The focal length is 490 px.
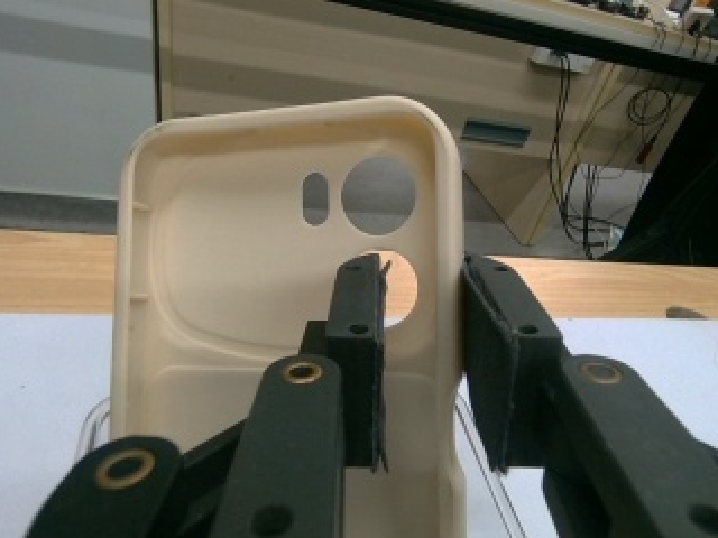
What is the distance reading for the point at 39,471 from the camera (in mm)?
179

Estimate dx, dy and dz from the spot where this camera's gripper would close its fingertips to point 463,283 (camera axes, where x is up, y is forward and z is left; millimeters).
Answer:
(4, -11, -9)

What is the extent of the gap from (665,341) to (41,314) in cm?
36.8

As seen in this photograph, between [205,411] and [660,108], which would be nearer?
[205,411]

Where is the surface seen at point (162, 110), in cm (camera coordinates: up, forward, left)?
(38.8, 120.4, 48.0)

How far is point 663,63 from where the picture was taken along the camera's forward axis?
1014 mm

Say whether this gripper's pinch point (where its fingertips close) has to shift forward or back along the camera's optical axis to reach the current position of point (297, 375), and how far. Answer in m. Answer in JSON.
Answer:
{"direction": "back", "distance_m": 0.040}

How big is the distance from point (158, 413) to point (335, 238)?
6.9 centimetres

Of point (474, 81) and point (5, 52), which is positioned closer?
point (5, 52)

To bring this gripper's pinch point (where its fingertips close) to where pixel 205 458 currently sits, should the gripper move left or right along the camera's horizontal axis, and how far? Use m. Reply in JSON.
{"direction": "left", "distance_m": 0.034}

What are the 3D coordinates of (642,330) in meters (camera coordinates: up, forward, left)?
(-0.042, 0.324, -0.193)

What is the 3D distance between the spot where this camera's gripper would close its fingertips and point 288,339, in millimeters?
44

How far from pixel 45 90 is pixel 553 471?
1332 mm

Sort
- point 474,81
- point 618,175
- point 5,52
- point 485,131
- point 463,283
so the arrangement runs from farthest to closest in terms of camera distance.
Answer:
point 618,175 → point 485,131 → point 474,81 → point 5,52 → point 463,283

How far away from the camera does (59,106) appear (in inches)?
44.37

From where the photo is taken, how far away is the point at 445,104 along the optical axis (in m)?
1.337

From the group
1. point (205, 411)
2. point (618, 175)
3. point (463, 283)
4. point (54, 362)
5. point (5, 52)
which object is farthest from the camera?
point (618, 175)

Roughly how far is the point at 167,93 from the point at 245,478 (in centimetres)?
129.5

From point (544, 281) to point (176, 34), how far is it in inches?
41.93

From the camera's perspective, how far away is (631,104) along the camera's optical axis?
1450 millimetres

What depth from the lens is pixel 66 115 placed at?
1.140 m

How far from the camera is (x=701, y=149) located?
3.958 ft

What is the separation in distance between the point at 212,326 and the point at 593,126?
1.604 m

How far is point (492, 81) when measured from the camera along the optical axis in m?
1.314

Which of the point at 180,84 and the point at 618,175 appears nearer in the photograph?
the point at 180,84

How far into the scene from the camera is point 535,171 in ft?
5.437

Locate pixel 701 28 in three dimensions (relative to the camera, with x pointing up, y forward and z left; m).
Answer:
(0.716, 1.399, -1.016)
